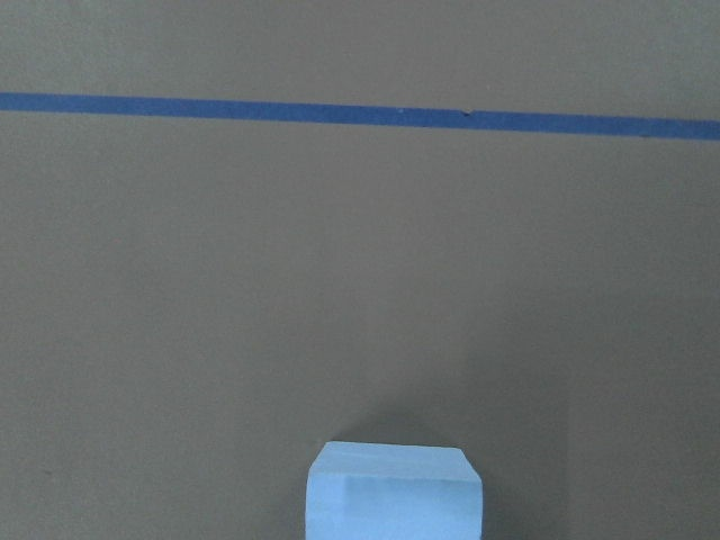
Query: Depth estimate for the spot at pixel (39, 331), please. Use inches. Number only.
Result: 10.5
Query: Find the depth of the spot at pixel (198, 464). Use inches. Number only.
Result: 10.1
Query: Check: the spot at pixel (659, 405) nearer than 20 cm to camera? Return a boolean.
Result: false
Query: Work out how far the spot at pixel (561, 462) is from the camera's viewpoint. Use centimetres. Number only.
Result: 25.2
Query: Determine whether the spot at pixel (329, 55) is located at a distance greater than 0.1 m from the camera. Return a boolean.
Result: true
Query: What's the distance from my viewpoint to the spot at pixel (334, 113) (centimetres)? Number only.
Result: 28.0
